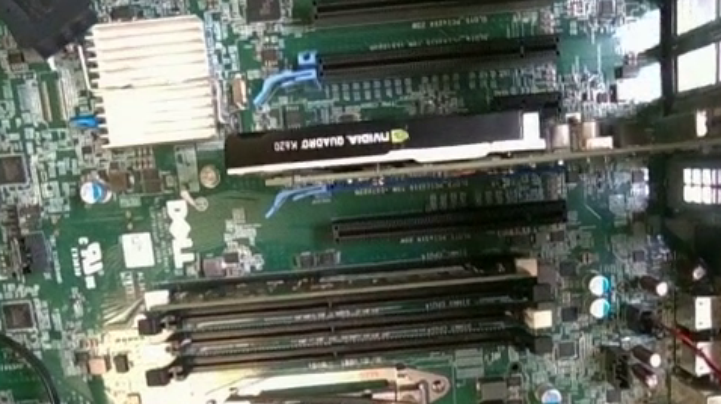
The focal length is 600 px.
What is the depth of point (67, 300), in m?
0.241
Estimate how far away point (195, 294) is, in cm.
23.1
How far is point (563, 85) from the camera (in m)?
0.227
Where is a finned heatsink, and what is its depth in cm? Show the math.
Pixel: (147, 62)
Opposite edges: (145, 19), (158, 144)
Size in the image = √((158 - 145)² + (144 - 19)²) = 126 px
Real size ≈ 4.4 cm
Depth = focal length · real size / size in the image = 600 · 4.4 / 126 = 21.0 cm
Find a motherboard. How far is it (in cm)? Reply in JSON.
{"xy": [245, 296], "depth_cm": 22.3}
